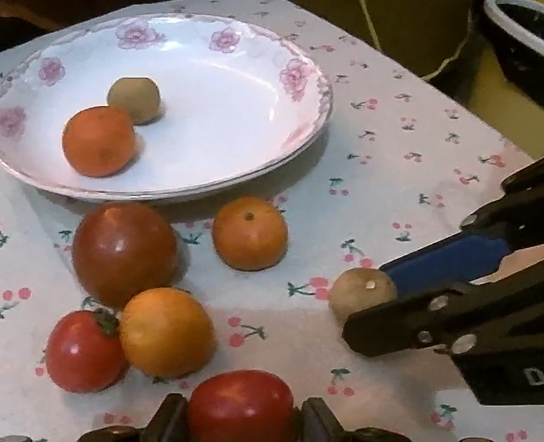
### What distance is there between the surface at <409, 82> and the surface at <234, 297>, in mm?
227

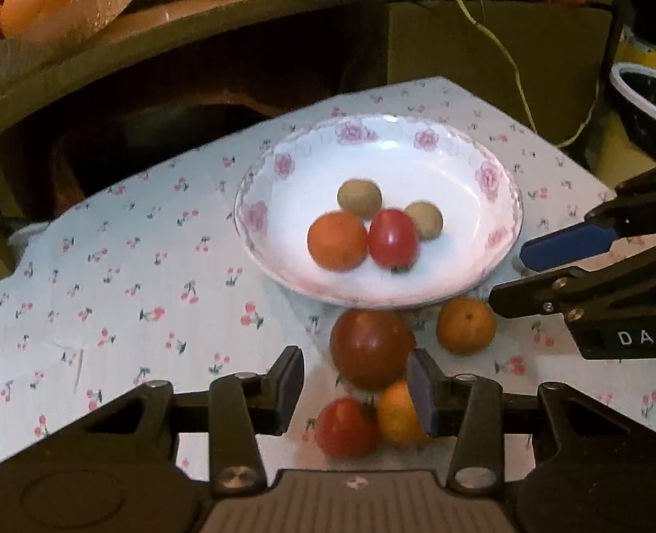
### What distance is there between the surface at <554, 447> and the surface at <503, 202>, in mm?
208

